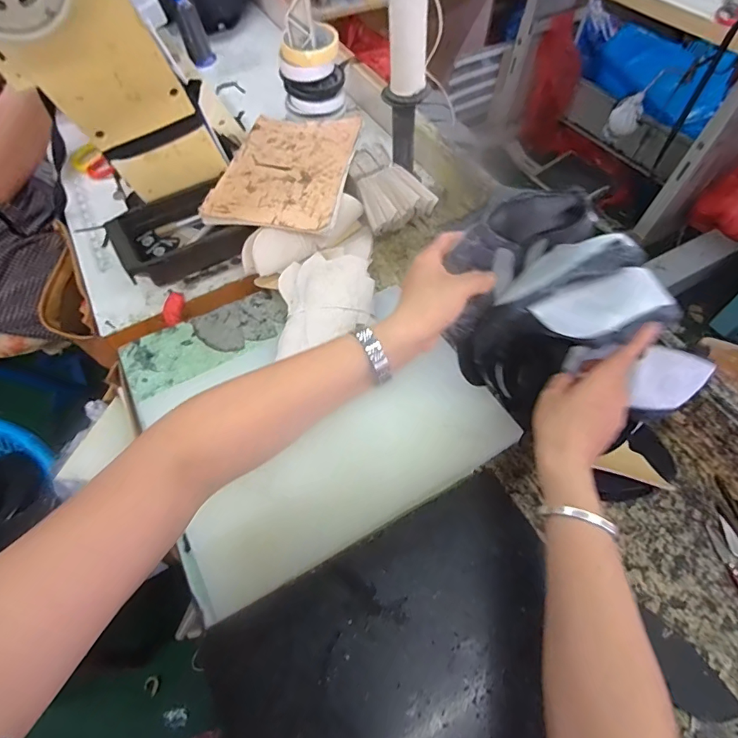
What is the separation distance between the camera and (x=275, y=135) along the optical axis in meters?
0.720

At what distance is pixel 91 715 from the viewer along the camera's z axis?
3.205 ft

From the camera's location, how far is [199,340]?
1.887 feet

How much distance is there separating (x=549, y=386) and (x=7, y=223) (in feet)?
3.430

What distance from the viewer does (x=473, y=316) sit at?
15.65 inches

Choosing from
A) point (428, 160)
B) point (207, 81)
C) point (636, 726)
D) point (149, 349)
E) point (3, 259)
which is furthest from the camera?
point (207, 81)

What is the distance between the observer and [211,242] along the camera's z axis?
0.597 metres

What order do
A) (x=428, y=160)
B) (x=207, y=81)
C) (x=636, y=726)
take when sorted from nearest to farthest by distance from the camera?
(x=636, y=726), (x=428, y=160), (x=207, y=81)

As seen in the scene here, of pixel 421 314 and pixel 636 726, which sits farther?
pixel 421 314

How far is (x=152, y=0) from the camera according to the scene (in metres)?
0.585

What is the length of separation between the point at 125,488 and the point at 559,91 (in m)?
2.462

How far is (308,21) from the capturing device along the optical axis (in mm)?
678

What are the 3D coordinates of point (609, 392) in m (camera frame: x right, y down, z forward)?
(0.205, 0.020, 0.374)

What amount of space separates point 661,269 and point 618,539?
1.263m

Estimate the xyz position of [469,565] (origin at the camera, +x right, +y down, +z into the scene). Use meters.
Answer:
(0.091, 0.178, 0.397)

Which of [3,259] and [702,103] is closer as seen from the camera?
[3,259]

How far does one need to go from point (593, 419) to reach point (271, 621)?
323 millimetres

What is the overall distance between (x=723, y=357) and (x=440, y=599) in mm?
794

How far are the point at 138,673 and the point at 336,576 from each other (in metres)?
0.980

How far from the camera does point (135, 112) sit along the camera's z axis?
0.548 metres

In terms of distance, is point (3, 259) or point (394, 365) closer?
point (394, 365)

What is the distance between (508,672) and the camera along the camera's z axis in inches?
13.92

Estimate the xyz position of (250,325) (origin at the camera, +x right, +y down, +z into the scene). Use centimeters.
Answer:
(-15.8, -5.9, 58.9)
